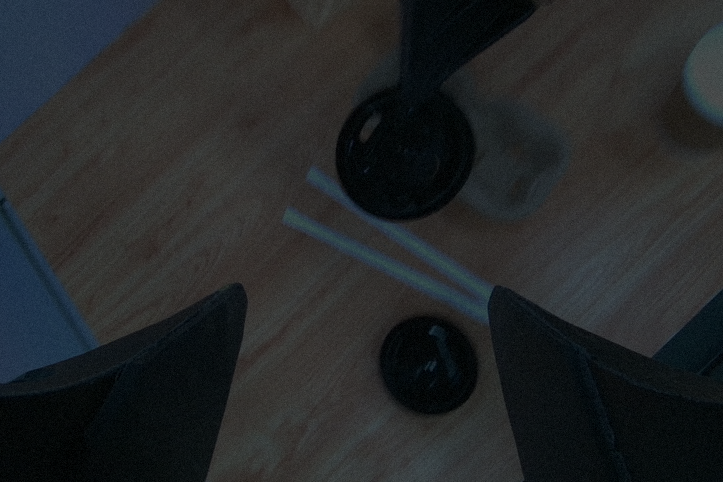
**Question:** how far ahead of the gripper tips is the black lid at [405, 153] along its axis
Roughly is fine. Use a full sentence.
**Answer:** Only counting the approach direction, the black lid at [405, 153] is forward of the fingertip plane by 13 centimeters.

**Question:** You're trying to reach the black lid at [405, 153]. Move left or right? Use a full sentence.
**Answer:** Aligning the TCP with the black lid at [405, 153] requires a shift to the right.

